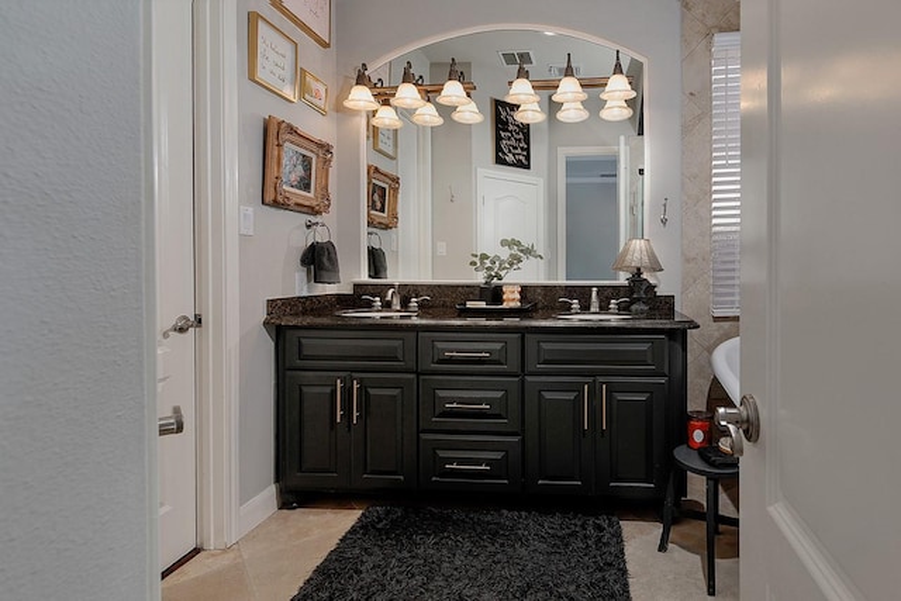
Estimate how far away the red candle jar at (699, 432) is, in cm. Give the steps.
Edge pixels: (699, 410), (699, 449)
True size ≈ 15.1 cm
Apparent size = 449 − 410 = 39 px
Focal length ≈ 630 px
Depth = focal length × true size / apparent size = 630 × 15.1 / 39 = 243.9 cm
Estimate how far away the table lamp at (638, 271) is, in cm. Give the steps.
Edge pixels: (623, 245), (648, 311)
True size ≈ 34.8 cm
Apparent size = √((648 − 623)² + (311 − 245)²) = 71 px
Depth = focal length × true size / apparent size = 630 × 34.8 / 71 = 308.8 cm
